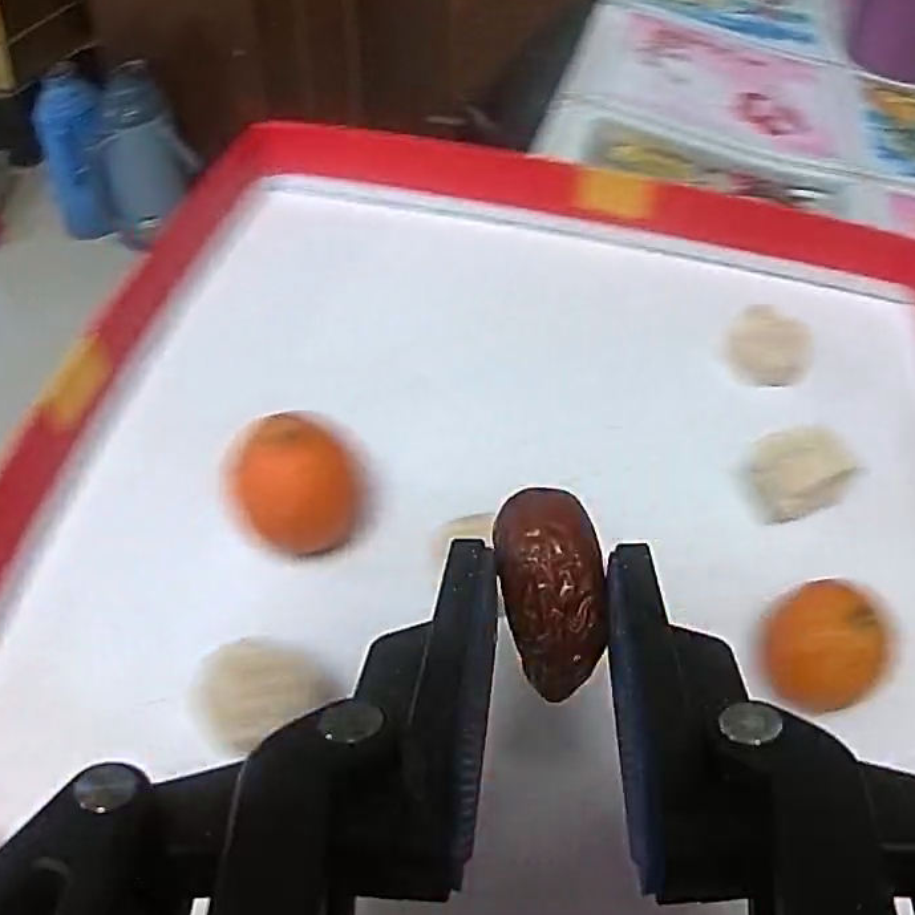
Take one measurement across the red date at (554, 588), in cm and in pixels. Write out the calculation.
True size ≈ 3.3 cm
Edge pixels: (535, 487), (574, 694)
Apparent size = sqrt((574 - 535)^2 + (694 - 487)^2) = 211 px
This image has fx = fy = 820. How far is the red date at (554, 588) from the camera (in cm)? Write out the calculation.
Depth = focal length * true size / apparent size = 820 * 3.3 / 211 = 12.8 cm
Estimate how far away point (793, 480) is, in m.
0.20
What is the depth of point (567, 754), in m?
0.16
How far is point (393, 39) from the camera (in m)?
1.48
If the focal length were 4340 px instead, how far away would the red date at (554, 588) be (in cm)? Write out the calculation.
Depth = focal length * true size / apparent size = 4340 * 3.3 / 211 = 67.9 cm
